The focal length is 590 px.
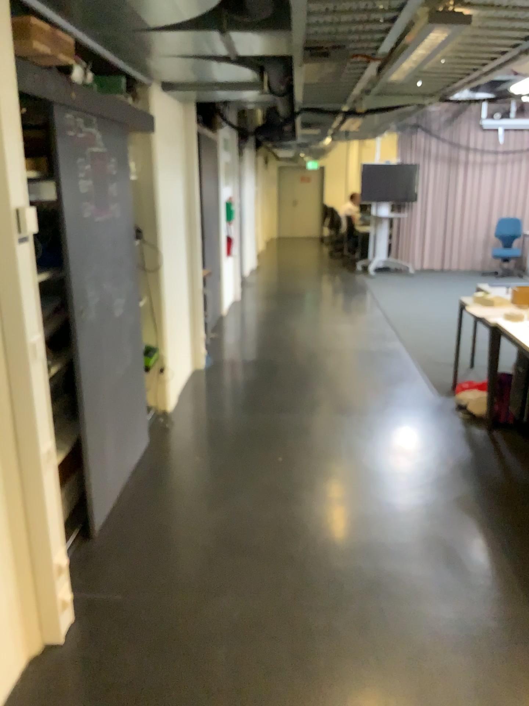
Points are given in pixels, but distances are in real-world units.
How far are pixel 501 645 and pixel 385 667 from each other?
45cm

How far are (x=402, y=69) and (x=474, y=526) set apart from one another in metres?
2.15

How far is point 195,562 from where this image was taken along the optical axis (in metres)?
2.58

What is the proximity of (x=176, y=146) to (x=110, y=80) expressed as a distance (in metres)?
0.98

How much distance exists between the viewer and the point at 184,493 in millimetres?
3150

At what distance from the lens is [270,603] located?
233 cm

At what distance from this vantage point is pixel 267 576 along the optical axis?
2.49 meters

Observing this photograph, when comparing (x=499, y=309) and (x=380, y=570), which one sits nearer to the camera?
(x=380, y=570)

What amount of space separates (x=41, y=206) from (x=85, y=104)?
0.48m

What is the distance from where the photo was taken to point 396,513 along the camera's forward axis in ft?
9.70

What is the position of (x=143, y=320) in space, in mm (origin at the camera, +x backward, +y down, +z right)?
(-4016, -172, -815)

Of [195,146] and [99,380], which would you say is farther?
[195,146]

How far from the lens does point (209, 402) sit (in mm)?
4469

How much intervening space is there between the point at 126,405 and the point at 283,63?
1.97m

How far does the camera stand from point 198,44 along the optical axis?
8.39 ft

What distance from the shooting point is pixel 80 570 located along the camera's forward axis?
8.28ft

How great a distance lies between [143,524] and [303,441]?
128cm

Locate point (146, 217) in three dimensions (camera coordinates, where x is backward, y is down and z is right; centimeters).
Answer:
(-390, -84, -77)

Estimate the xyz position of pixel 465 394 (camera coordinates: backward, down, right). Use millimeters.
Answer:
(-4039, 335, 1381)

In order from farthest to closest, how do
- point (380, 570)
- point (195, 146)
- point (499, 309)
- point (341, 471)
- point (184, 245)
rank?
point (195, 146) > point (184, 245) > point (499, 309) > point (341, 471) > point (380, 570)

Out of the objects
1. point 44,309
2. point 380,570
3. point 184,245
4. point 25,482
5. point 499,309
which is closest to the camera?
point 25,482

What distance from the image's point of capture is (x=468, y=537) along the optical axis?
274 centimetres

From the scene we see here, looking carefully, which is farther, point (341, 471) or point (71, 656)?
point (341, 471)
